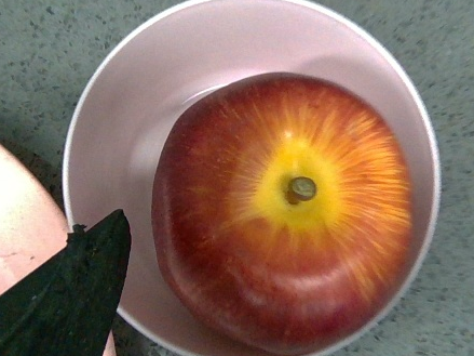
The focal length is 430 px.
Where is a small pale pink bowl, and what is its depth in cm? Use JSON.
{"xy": [136, 99], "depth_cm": 14.7}
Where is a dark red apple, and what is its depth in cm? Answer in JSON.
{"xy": [283, 208], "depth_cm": 10.3}
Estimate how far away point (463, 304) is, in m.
0.177
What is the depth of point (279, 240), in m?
0.101
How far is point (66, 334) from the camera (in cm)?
7.4
